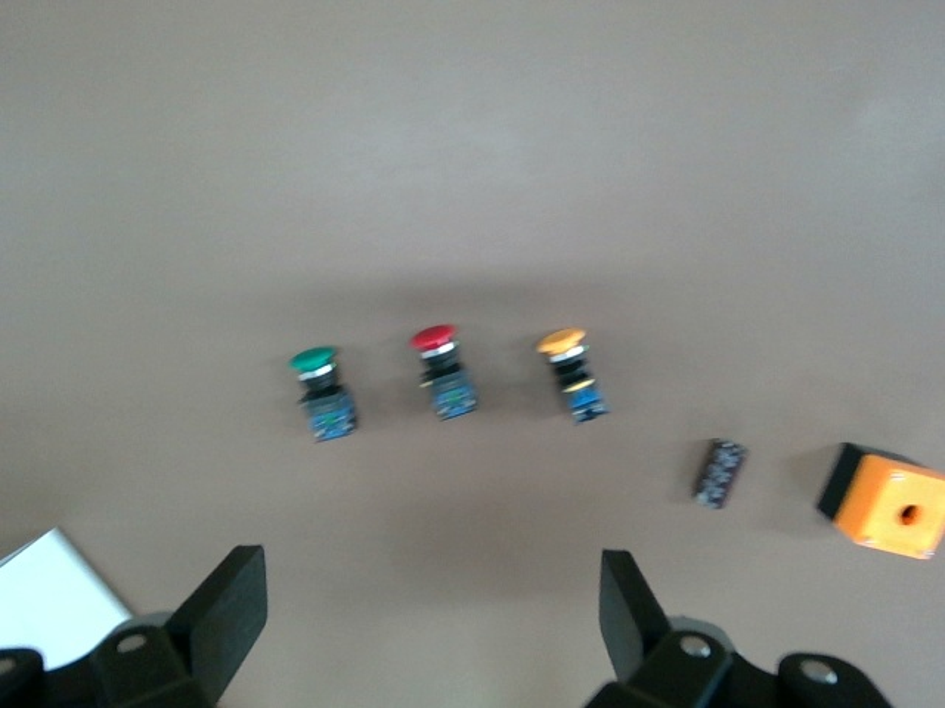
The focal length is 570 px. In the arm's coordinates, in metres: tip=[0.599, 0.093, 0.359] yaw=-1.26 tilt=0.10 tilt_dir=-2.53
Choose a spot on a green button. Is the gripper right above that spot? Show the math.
Green button: at (318, 388)
Going straight down, the gripper lands at: (447, 344)
Error right in the picture ≈ -0.113 m
Error up in the picture ≈ -0.038 m
Picture right, in the arm's axes = (cos(yaw), sin(yaw)) = (cos(-1.26), sin(-1.26)) = (0.306, -0.952)
Picture up, in the arm's axes = (-sin(yaw), cos(yaw)) = (0.952, 0.306)
Move = error right × picture right + error up × picture up = -0.113 × (0.306, -0.952) + (-0.038) × (0.952, 0.306) = (-0.071, 0.096) m
Goal = tip + move = (0.599, 0.093) + (-0.071, 0.096) = (0.528, 0.189) m
Length of the move = √((-0.071)² + 0.096²) = 0.119 m
Lined up (within 0.02 m)? 0.119 ≥ 0.02, so no
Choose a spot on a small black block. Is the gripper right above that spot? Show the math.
Small black block: at (718, 474)
Going straight down, the gripper lands at: (447, 344)
Error right in the picture ≈ 0.252 m
Error up in the picture ≈ -0.131 m
Picture right, in the arm's axes = (cos(yaw), sin(yaw)) = (cos(-1.26), sin(-1.26)) = (0.306, -0.952)
Picture up, in the arm's axes = (-sin(yaw), cos(yaw)) = (0.952, 0.306)
Move = error right × picture right + error up × picture up = 0.252 × (0.306, -0.952) + (-0.131) × (0.952, 0.306) = (-0.048, -0.280) m
Goal = tip + move = (0.599, 0.093) + (-0.048, -0.280) = (0.551, -0.187) m
Length of the move = √((-0.048)² + (-0.280)²) = 0.284 m
Lined up (within 0.02 m)? 0.284 ≥ 0.02, so no
